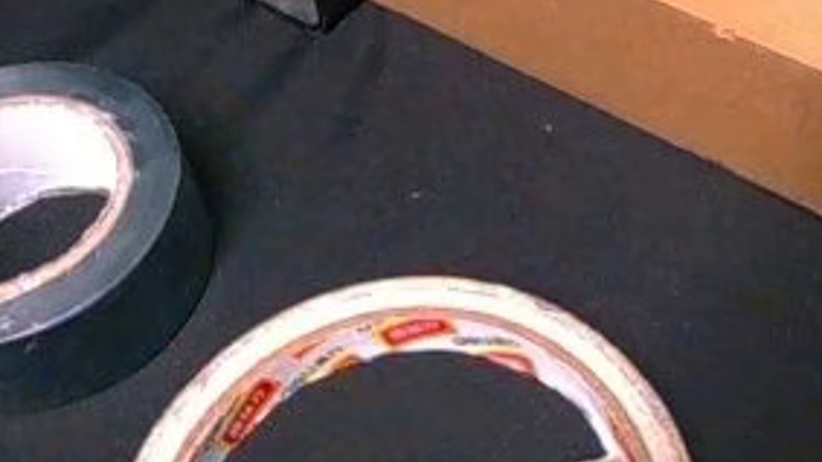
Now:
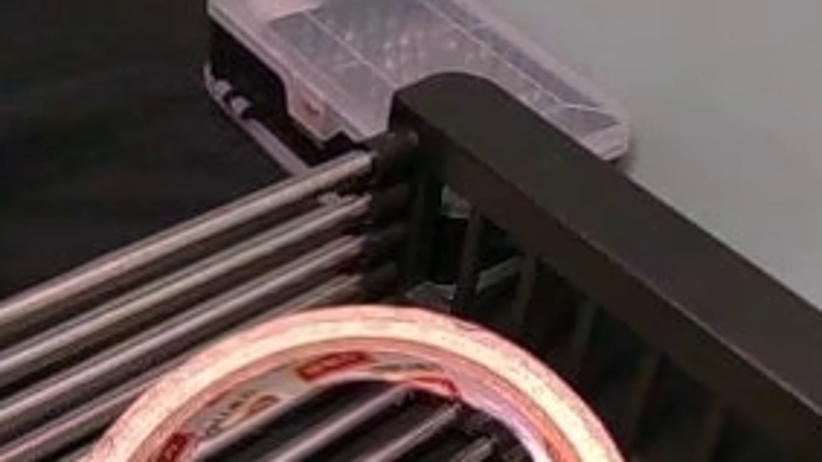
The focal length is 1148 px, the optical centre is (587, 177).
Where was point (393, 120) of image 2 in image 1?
out of view
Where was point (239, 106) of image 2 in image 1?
out of view
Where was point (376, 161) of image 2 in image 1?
out of view
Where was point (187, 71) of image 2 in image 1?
out of view
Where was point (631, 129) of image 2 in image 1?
out of view
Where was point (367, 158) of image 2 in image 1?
out of view
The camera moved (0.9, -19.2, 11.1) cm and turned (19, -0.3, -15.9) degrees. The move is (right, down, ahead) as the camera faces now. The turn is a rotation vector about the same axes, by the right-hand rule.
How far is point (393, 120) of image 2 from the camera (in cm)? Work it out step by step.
Match in image 1: out of view, so can't triangulate
Depth by eye ≈ 34.3 cm
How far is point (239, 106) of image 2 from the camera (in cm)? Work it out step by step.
Match in image 1: out of view, so can't triangulate
Depth by eye ≈ 44.9 cm
